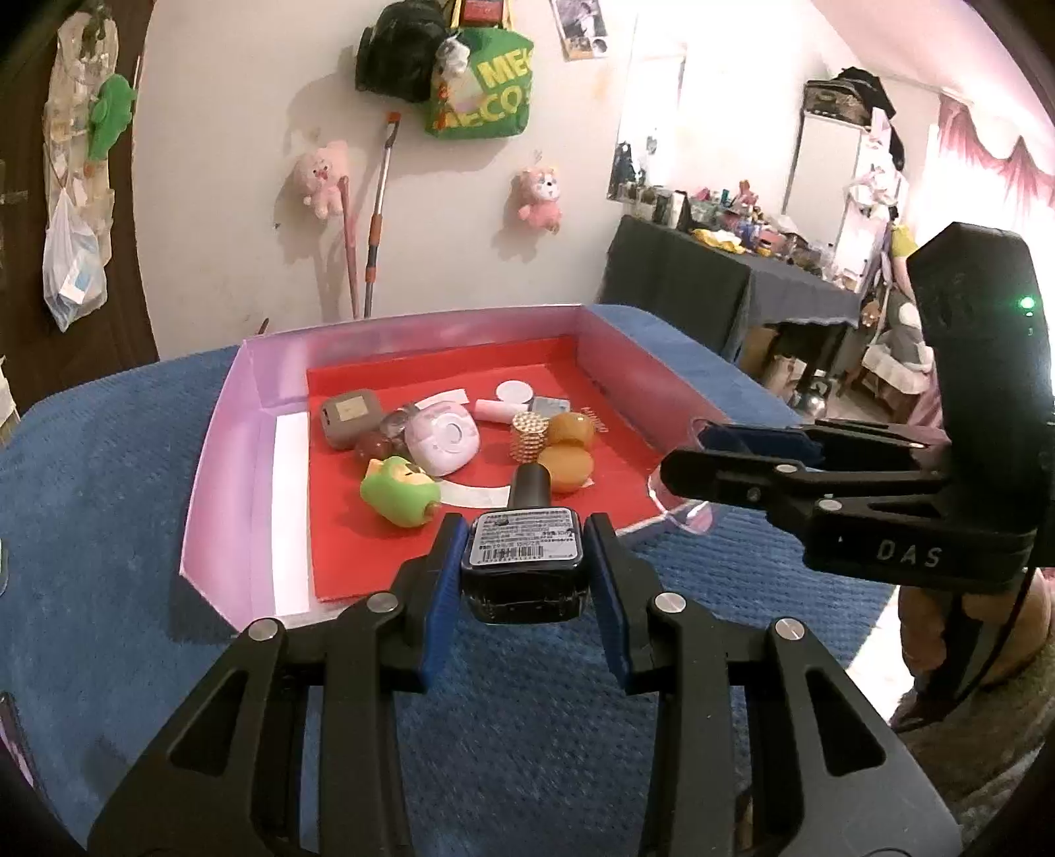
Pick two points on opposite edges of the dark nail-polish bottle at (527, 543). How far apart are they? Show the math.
Actual size ≈ 3.2 cm
Opposite edges: (467, 543), (582, 543)
Size in pixels = 582 − 467 = 115 px
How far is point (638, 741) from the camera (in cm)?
14.2
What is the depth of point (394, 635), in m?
0.071
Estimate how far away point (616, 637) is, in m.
0.075
